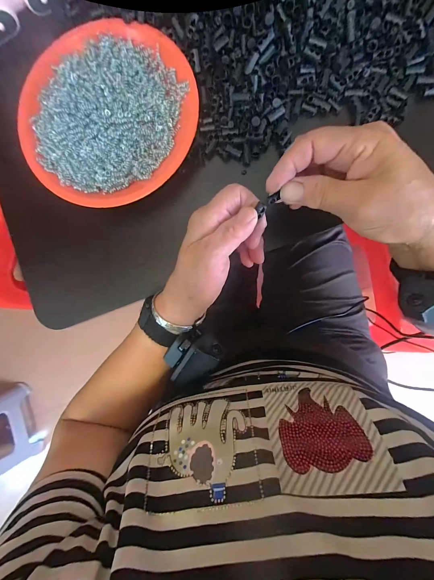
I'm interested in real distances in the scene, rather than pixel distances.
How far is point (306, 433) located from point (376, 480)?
46 mm

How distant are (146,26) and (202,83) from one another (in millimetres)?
84

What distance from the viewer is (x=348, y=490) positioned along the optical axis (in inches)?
6.13

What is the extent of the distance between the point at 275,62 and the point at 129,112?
0.158 metres

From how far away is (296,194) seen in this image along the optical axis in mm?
192

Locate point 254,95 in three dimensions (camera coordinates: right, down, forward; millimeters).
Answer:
(39, -198, 257)

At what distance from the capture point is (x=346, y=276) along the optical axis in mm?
417

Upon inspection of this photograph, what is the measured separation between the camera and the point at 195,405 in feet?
0.719

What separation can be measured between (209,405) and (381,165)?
22.0cm

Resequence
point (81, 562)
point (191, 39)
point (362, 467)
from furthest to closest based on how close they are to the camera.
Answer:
point (191, 39) → point (362, 467) → point (81, 562)

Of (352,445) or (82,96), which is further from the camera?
(82,96)

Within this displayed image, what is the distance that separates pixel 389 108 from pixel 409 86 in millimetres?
26

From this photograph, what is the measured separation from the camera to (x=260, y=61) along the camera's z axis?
24.6cm

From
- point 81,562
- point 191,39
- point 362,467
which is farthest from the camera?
point 191,39

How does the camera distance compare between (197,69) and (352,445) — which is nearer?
(352,445)

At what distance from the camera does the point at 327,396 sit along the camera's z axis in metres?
0.204

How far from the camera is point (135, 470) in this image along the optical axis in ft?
0.578

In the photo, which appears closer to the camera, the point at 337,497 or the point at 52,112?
the point at 337,497

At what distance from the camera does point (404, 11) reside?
0.236m

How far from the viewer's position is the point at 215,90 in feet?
0.847

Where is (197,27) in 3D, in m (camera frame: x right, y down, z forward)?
(-0.019, -0.254, 0.243)

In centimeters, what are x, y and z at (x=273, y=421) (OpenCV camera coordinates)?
(4.4, 10.3, 19.6)

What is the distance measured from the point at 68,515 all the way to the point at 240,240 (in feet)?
0.766
